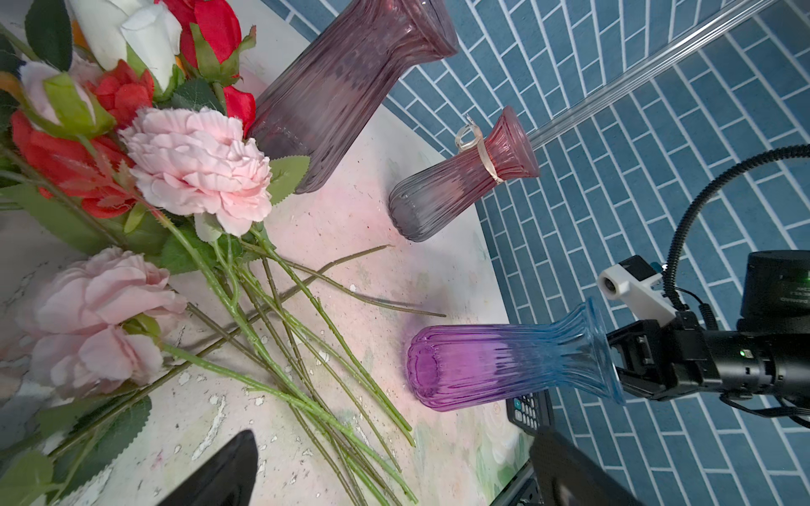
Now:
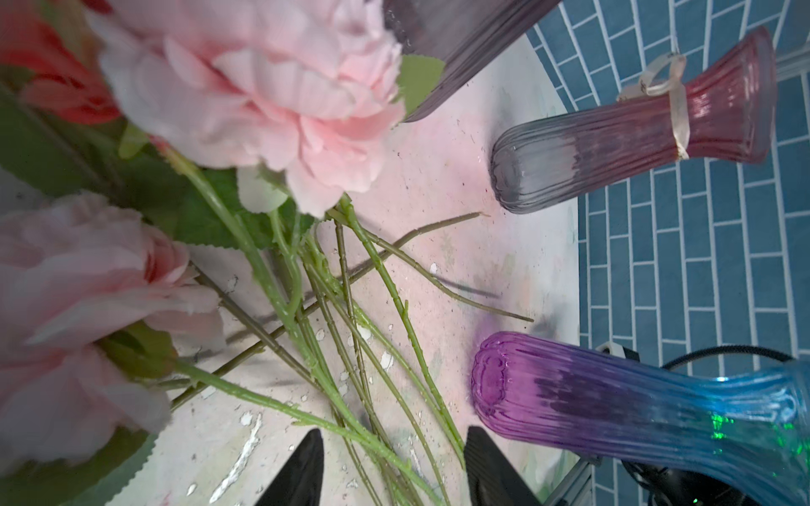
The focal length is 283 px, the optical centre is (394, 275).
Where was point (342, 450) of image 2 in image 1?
[294, 425]
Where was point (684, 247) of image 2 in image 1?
[564, 243]
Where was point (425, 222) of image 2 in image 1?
[339, 256]
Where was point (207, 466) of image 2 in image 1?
[187, 433]
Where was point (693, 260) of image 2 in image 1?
[572, 251]
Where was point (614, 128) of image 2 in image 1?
[455, 171]
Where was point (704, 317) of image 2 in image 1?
[592, 291]
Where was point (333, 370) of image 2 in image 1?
[278, 365]
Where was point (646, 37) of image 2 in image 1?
[485, 110]
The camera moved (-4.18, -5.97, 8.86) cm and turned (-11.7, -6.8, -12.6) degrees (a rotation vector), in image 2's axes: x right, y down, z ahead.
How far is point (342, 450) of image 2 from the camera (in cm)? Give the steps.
Match in image 1: (294, 425)
Lens distortion: small, but non-square pixels can throw off triangulation
Estimated depth ~ 19.3 cm
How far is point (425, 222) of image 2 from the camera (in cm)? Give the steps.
Match in image 1: (339, 256)
Lens distortion: small
Corrected for the turn = (339, 256) rotated by (11.7, 6.8, 12.6) degrees = (384, 189)
Shift in x = 384 - 425 = -41 px
Pixels from centre = 384 - 394 = -10 px
Depth = (focal length * move right - pixels from centre * move ahead) / shift = (283 * (-4.18) - (-10) * 8.86) / (-41) = (-1182.94 - (-88.6)) / (-41) = -1094.34 / (-41) = 26.7 cm
